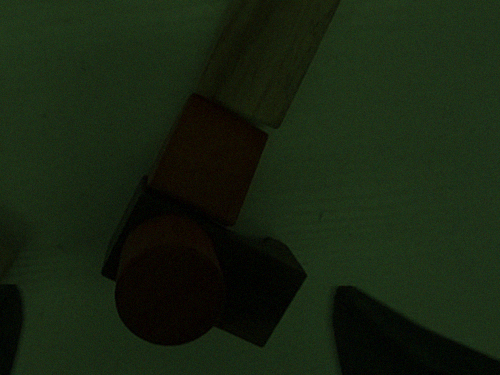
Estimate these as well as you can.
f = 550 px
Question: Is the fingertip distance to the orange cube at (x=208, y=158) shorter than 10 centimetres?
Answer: Yes

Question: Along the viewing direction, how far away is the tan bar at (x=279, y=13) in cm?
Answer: 16.9 centimetres

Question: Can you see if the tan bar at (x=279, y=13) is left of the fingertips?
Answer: No

